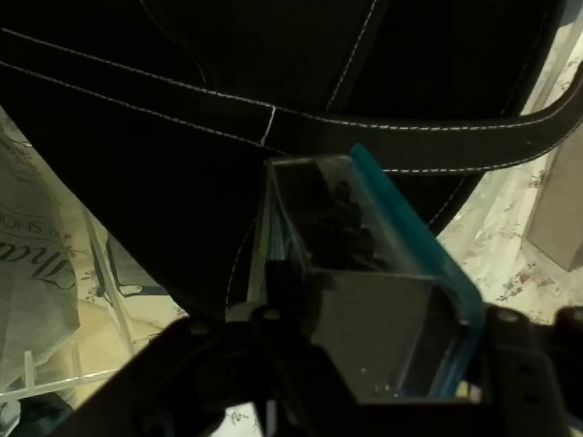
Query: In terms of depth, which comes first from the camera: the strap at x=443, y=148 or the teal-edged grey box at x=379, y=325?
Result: The teal-edged grey box
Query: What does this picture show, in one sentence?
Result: A clear-sided box with a teal edge is close to the camera at a dark gripper, in front of a black item with white stitching and a strap, with a floral-patterned surface and a printed bag around it.
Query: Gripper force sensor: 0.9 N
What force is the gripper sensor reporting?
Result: The gripper force sensor reports 0.9 N.
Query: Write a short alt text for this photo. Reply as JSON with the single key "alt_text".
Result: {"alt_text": "Teal-edged box near a dark gripper, in front of a black item with white stitching"}
